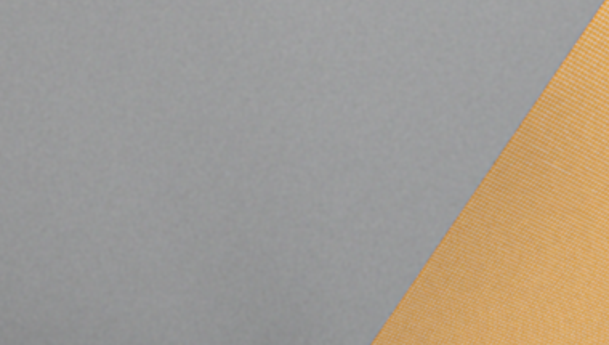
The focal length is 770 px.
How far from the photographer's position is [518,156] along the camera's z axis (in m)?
1.544

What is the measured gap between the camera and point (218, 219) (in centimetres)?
46.3

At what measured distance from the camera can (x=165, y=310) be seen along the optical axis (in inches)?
18.99

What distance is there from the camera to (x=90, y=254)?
45.7 centimetres

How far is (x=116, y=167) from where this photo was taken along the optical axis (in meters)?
0.438
